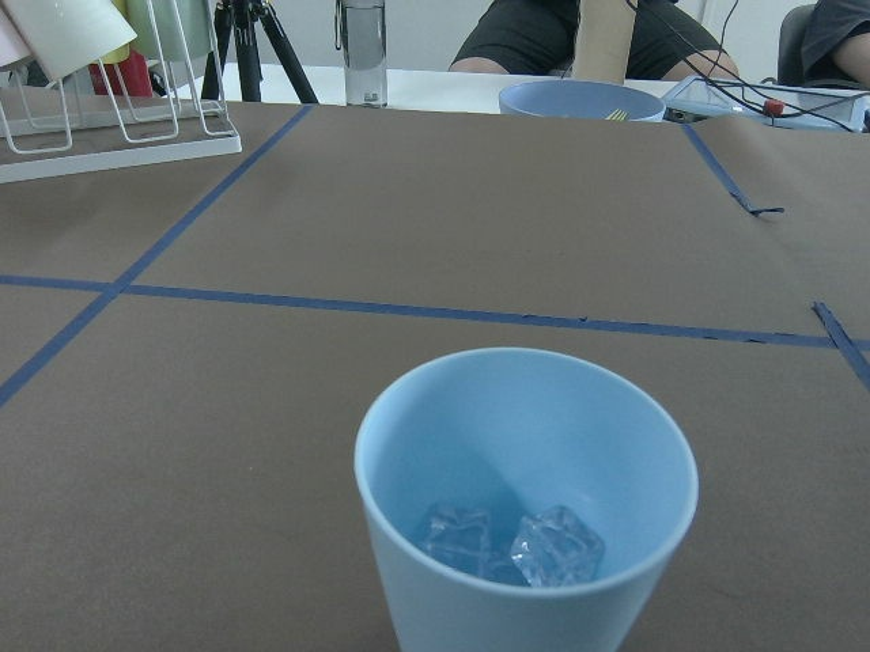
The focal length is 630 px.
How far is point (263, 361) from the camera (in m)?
0.314
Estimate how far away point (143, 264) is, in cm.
39.3
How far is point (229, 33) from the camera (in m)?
0.807
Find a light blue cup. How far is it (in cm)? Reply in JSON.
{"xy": [514, 433], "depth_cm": 18.7}
